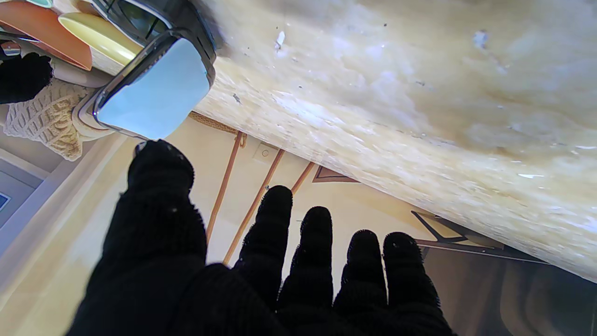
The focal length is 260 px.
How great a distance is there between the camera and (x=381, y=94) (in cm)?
14.3

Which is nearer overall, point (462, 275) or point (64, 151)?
point (462, 275)

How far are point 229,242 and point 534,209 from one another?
18.72 inches

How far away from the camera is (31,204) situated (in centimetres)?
51.3

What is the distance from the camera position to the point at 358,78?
137 mm

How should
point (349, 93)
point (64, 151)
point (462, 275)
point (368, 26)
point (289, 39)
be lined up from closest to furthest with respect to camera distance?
point (368, 26) → point (289, 39) → point (349, 93) → point (462, 275) → point (64, 151)

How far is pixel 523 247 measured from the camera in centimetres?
37.9

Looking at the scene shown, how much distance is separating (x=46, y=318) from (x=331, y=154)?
603 millimetres

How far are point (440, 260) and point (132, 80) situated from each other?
0.53 m

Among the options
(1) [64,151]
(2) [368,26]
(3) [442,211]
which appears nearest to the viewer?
(2) [368,26]

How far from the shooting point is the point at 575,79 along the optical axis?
8.0 cm

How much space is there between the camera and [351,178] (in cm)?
45.3

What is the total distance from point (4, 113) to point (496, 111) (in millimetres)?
852

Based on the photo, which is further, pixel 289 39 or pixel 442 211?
pixel 442 211

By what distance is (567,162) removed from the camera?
0.13 metres

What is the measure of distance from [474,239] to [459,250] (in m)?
0.03

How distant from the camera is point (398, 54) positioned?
106mm

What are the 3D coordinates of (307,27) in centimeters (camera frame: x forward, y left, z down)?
(11.6, -0.5, -6.6)

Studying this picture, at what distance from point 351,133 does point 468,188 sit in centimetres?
11.9

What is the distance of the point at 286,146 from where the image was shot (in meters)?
0.46

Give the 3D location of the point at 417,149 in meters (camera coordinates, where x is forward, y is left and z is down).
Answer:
(0.198, -0.095, -0.018)

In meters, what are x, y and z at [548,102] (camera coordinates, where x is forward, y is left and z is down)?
(0.095, -0.096, -0.026)

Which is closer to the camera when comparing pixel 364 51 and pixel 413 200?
pixel 364 51
